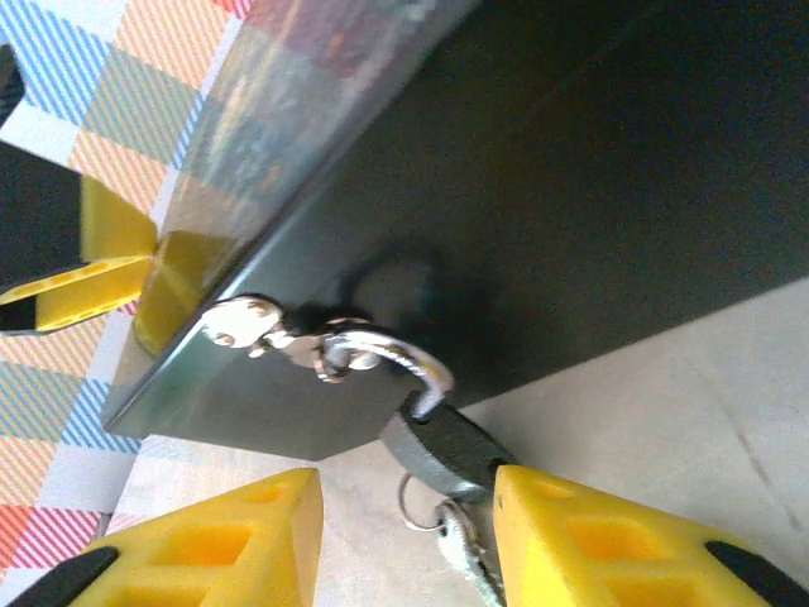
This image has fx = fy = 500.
the hasp seen at [248, 323] left/right of gripper: left
TCP to the padlock seen at [443, 445] along tool axis: 2.1 cm
fingertips to the hasp seen at [248, 323] along approach axis: 1.9 cm
left-right and up-down from the tool axis to the thin silvery key seen at [458, 538]: right 1.4 cm / down 4.0 cm
the padlock seen at [443, 445] offset left or right of the jaws: right 0.9 cm
fingertips to the thin silvery key seen at [458, 538] along approach axis: 2.2 cm
wrist image vertical delta from the gripper's centerline to the hasp seen at [248, 323]: up 2.6 cm
